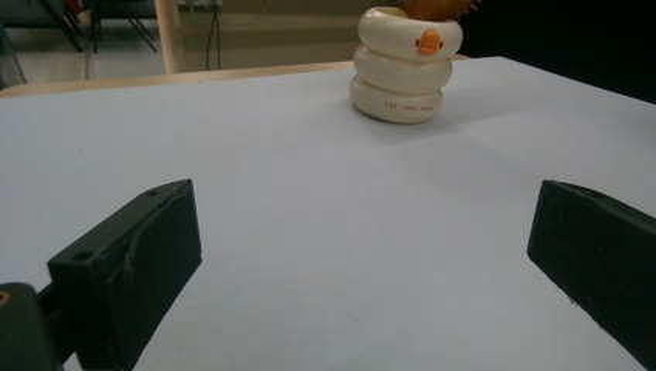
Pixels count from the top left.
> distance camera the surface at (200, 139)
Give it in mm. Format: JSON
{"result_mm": 290}
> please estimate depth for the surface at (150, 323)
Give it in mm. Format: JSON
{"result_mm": 71}
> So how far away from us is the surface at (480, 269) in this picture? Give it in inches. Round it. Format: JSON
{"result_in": 8}
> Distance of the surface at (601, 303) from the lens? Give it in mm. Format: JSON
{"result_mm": 72}
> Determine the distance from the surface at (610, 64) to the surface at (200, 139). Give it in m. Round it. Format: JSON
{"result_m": 0.85}
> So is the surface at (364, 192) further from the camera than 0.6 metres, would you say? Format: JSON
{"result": false}
